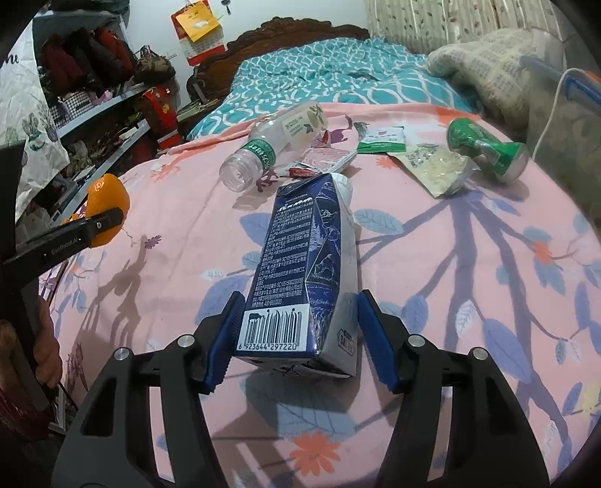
Question: Give a pixel on a blue milk carton, and its distance along the optical axis in centimeters.
Answer: x=304, y=270, 9.8 cm

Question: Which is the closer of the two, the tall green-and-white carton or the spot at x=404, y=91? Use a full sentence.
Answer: The camera can't see the tall green-and-white carton from here.

Question: The spot at x=426, y=411 from the spot at x=277, y=70, distance? Tell me briefly.
Answer: About 182.8 cm apart.

